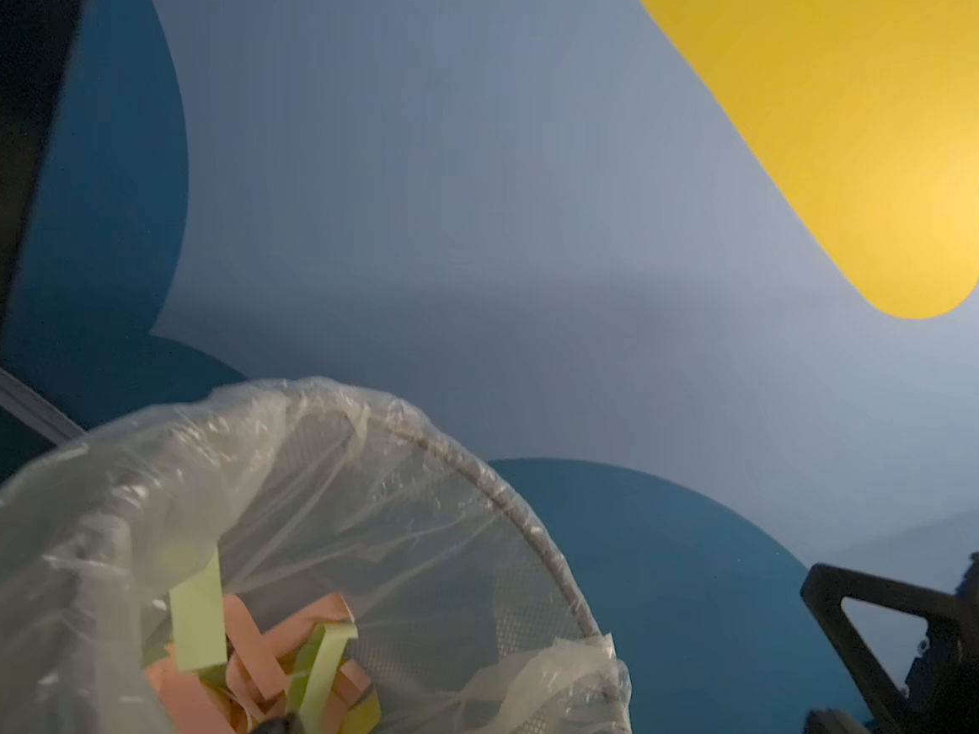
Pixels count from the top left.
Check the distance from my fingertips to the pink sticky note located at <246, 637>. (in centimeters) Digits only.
31.4
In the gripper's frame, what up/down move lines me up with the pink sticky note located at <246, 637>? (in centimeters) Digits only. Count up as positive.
-18.4
